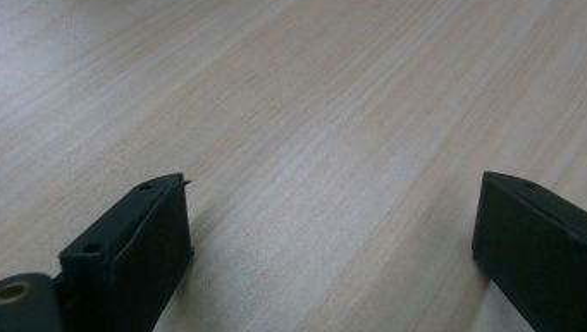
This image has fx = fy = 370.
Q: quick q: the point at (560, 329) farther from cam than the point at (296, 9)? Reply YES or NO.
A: NO
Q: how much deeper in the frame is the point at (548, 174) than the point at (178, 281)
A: approx. 1 inch
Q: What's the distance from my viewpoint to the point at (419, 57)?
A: approx. 5 inches
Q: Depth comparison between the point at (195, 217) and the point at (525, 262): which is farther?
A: the point at (195, 217)
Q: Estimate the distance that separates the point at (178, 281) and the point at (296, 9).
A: approx. 4 inches
